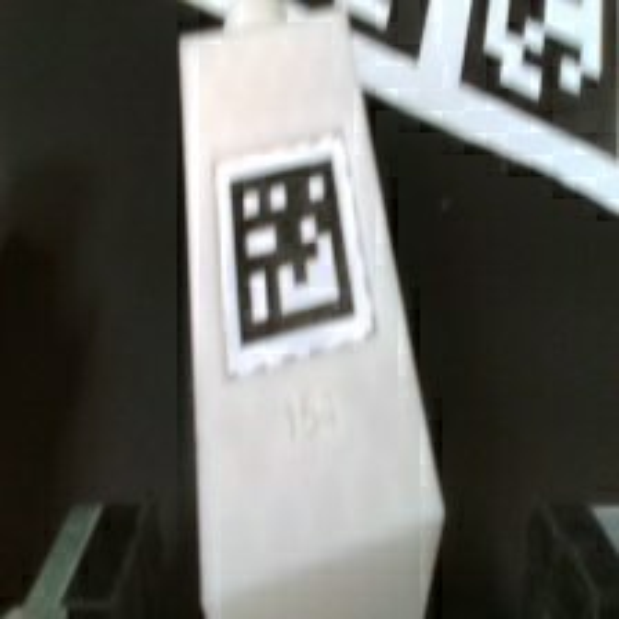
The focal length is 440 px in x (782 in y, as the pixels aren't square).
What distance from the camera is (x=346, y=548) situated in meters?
0.06

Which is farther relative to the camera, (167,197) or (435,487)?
(167,197)

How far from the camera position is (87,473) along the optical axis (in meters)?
0.10

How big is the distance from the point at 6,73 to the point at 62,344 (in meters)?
0.06

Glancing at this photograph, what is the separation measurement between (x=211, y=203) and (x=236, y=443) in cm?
2.7

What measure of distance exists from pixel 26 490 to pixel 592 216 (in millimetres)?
149

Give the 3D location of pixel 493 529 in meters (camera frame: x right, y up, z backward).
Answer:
(0.040, -0.028, -0.098)

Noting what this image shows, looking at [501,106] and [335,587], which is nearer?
[335,587]

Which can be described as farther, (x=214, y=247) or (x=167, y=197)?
(x=167, y=197)

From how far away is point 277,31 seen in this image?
0.298 feet

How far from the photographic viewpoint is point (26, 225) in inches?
4.54

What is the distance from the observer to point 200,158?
0.08 meters

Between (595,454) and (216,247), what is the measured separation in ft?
0.30

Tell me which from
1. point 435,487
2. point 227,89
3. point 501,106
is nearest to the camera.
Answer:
point 435,487

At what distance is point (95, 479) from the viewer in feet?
0.32

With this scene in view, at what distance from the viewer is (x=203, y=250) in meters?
0.08

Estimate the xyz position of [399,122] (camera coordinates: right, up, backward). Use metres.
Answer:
(0.025, 0.031, -0.130)

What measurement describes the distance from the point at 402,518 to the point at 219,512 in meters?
0.03

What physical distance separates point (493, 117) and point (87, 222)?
4.61 inches

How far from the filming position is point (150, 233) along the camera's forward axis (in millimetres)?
116

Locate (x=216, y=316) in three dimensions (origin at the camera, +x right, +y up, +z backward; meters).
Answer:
(-0.016, -0.001, -0.072)

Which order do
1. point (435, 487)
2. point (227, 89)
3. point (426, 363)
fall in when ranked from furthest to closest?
point (426, 363), point (227, 89), point (435, 487)

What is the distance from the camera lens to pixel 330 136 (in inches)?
3.29
